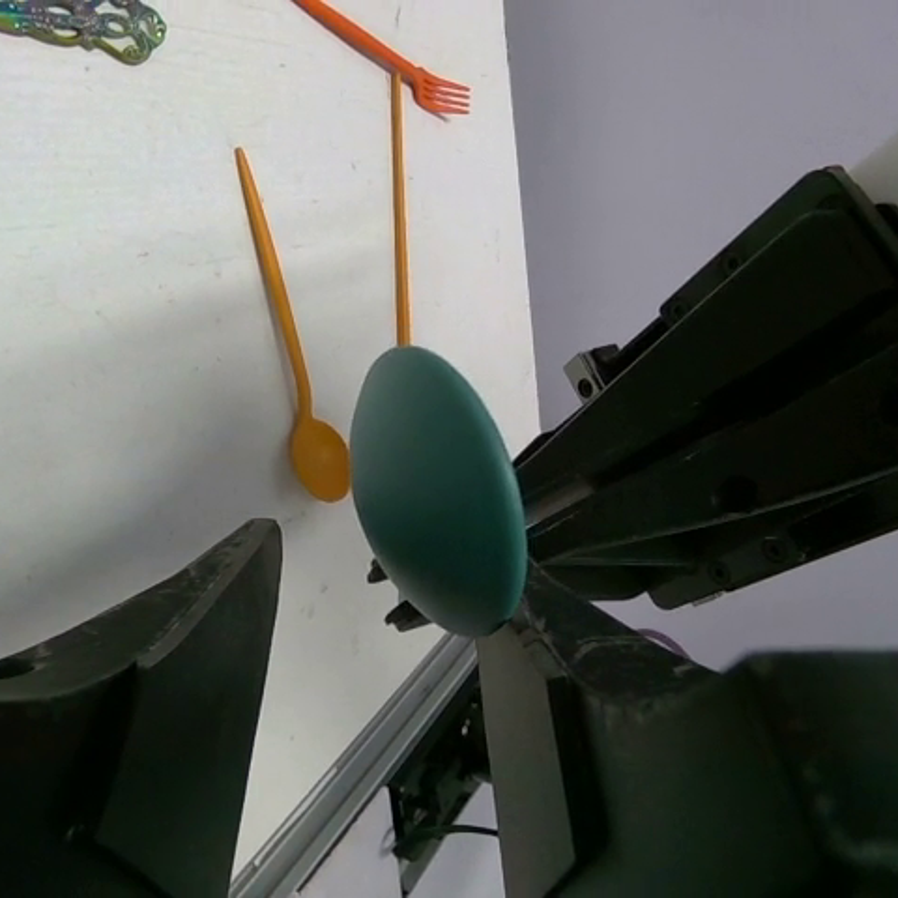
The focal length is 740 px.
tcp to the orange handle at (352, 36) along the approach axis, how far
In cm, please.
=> About 34.1 centimetres along the axis.
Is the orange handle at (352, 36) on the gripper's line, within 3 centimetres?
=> No.
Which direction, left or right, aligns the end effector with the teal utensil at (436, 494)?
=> That's right.
